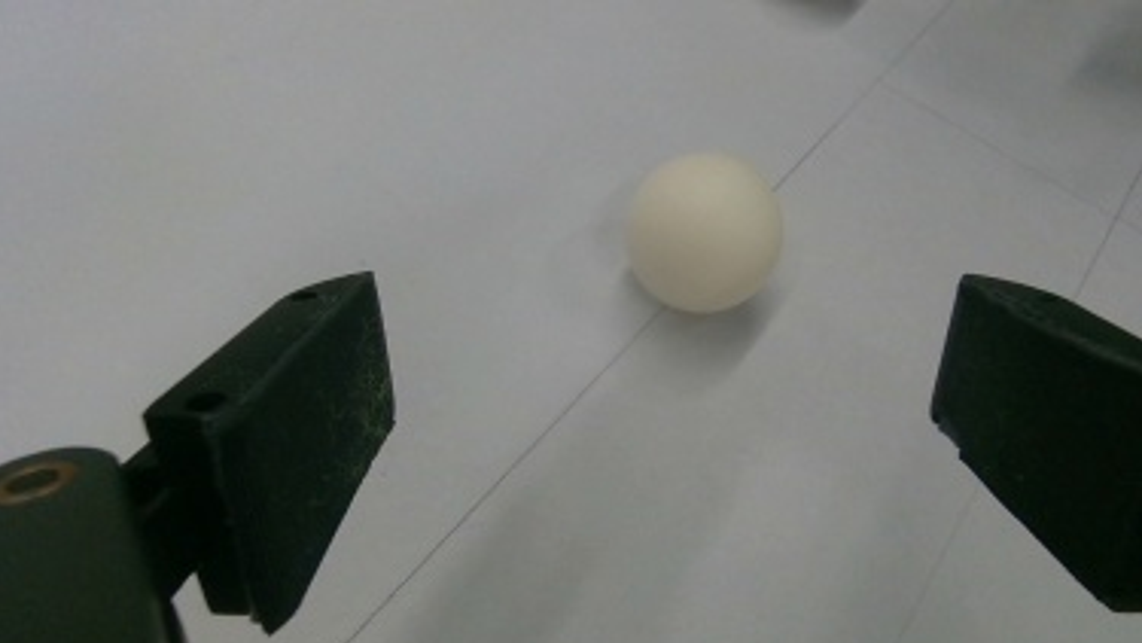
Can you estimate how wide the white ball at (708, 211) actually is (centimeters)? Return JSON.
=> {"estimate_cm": 3.7}
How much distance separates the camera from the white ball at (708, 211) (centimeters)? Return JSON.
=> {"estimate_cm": 15.2}
